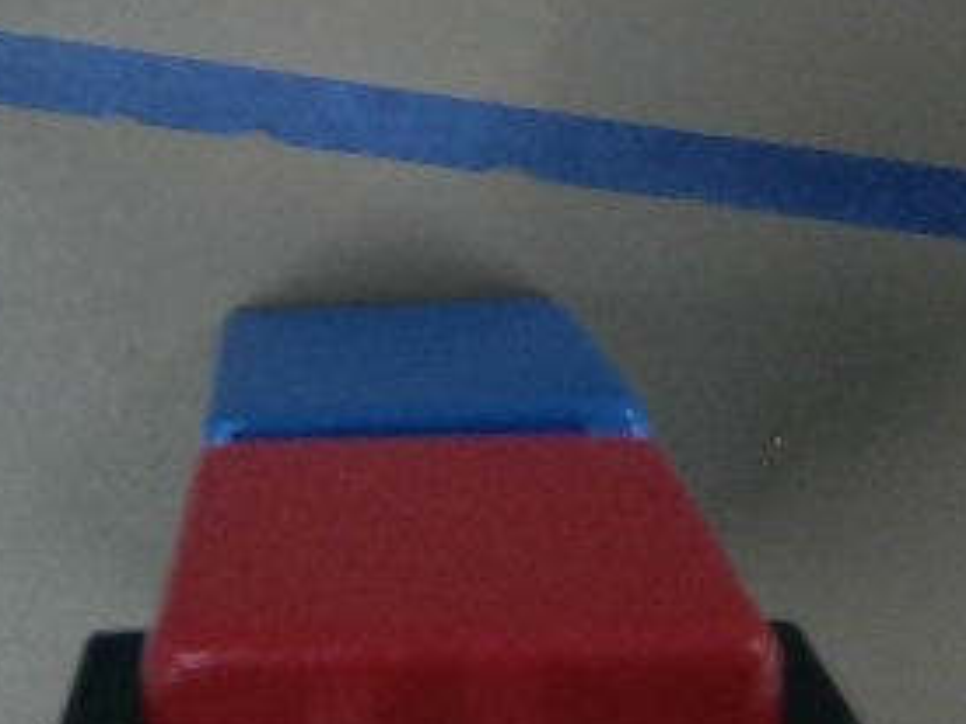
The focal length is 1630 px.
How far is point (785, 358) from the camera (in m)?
0.230
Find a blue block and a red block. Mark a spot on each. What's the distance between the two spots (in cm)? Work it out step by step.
Blue block: pixel (495, 365), depth ≈ 19.4 cm
Red block: pixel (463, 673), depth ≈ 12.6 cm
Gap across the image ≈ 1.7 cm
Depth gap = 19.4 - 12.6 = 6.8 cm
Distance = √(gap across the image² + depth gap²) = √(1.7² + 6.8²) = 7.0 cm
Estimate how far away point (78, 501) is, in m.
0.230
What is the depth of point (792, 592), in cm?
23.5
